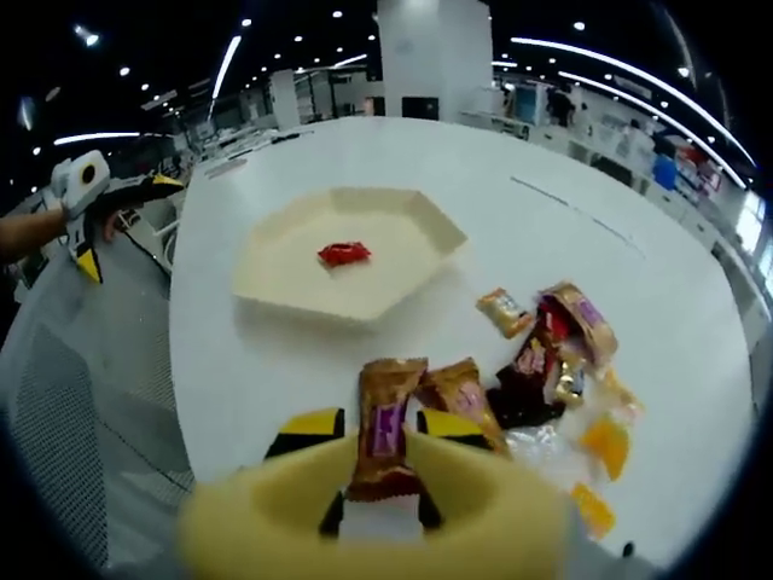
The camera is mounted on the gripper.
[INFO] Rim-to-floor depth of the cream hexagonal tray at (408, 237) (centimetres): 2.6 centimeters
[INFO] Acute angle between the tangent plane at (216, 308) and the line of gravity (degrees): 90 deg
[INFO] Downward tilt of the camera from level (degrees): 44 deg
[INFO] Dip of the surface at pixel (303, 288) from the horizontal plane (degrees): 0 deg
